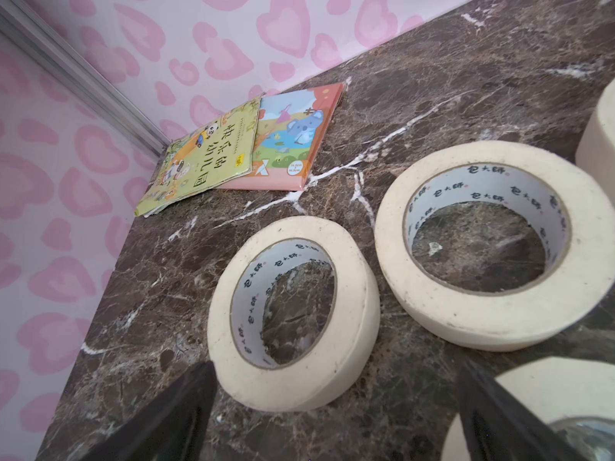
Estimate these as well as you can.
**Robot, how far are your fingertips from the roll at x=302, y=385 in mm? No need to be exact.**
51 mm

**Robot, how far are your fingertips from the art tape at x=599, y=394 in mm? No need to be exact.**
100 mm

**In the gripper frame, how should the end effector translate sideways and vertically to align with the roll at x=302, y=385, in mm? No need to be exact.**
left by 17 mm; down by 42 mm

